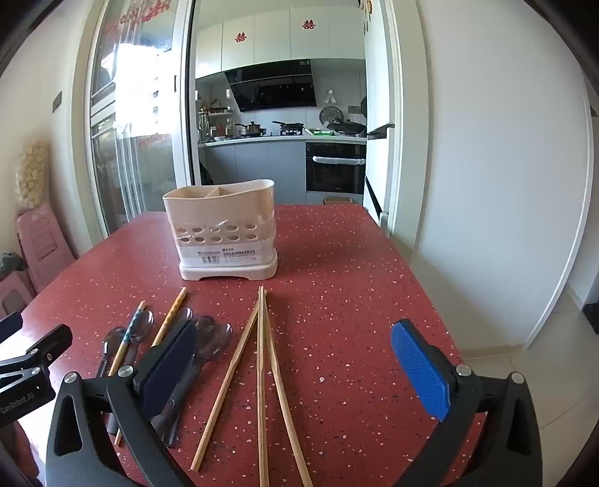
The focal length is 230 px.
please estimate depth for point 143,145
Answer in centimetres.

It's roughly 69.1 cm from the lens.

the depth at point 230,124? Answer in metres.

It's roughly 2.288 m from the lens.

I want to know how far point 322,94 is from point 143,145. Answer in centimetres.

201.7 cm

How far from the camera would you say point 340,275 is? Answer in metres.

It's about 0.342 m away.

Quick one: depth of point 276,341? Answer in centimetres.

The depth is 23.2 cm.

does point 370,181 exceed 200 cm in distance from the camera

no

